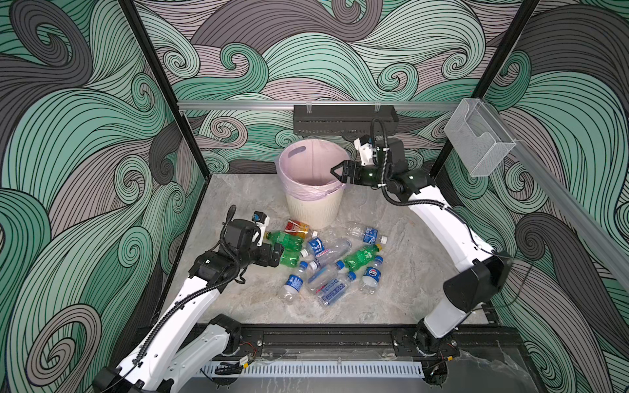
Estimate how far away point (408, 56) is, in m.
0.852
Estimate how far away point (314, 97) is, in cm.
96.3
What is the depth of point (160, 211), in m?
0.903
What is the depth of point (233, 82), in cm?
91.8
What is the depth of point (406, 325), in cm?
80.1
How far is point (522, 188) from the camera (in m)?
0.761
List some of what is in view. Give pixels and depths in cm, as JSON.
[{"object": "Pepsi bottle blue cap", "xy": [371, 275], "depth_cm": 83.2}, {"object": "black base rail", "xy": [472, 340], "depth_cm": 76.5}, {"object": "clear Ganten bottle white cap", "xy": [329, 247], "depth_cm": 92.3}, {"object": "cream ribbed waste bin", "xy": [324, 214], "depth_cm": 93.1}, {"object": "white slotted cable duct", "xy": [405, 369], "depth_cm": 70.7}]
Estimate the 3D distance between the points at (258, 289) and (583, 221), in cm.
93.1
